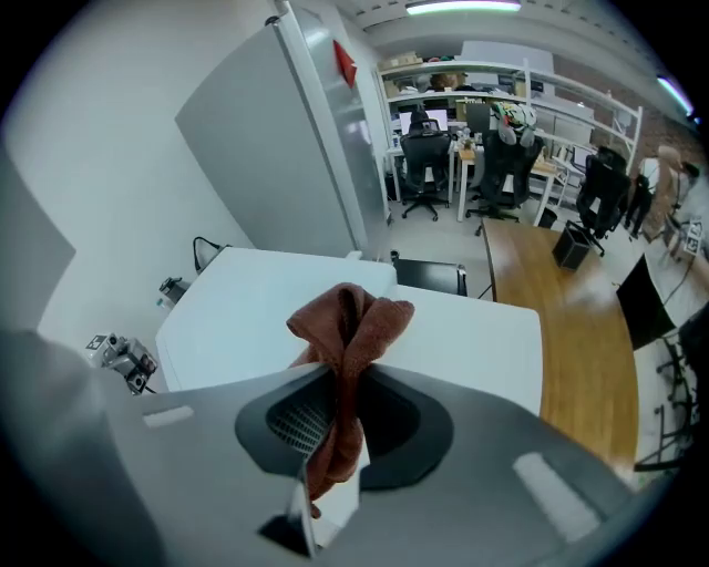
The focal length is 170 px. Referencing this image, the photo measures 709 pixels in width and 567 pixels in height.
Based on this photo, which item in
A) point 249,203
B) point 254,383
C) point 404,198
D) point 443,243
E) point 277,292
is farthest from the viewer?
point 404,198

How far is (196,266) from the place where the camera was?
0.586 meters

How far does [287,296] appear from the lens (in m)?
0.207

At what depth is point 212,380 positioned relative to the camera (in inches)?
5.94

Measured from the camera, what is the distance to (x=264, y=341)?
17.1 cm

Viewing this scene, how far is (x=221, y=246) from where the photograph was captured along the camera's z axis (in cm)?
68.2

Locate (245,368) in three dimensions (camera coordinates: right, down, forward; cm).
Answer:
(-11.8, 9.8, 15.4)

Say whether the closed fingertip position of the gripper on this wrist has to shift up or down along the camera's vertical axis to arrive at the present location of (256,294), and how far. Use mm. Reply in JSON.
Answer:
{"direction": "up", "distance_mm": 32}

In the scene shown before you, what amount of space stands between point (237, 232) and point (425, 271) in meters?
0.995

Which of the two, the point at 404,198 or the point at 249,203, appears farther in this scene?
the point at 404,198

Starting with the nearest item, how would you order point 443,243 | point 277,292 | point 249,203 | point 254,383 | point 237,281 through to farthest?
point 254,383 < point 277,292 < point 237,281 < point 249,203 < point 443,243

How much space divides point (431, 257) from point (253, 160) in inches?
62.32

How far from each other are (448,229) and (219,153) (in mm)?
2040

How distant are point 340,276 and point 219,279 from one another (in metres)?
0.275

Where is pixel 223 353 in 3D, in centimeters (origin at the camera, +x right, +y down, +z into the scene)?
(-16.6, 9.5, 17.3)

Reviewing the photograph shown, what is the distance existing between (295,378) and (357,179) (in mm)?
509

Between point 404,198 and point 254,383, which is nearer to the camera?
point 254,383

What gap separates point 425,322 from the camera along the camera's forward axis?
401 millimetres

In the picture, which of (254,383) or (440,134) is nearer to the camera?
(254,383)

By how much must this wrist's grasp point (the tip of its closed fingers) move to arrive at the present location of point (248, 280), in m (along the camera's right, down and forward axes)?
(-0.168, -0.052, 0.149)

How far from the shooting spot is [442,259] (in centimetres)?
149.8

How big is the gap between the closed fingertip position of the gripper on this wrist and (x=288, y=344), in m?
0.082

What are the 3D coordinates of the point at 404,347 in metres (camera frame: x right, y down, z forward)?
(0.127, 0.163, 0.380)

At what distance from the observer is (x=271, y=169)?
16.99 inches

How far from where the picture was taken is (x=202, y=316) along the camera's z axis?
0.236m

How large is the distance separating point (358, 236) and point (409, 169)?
163.7cm

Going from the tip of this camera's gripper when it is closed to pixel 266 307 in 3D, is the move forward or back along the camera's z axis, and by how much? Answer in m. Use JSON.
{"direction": "forward", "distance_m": 0.098}
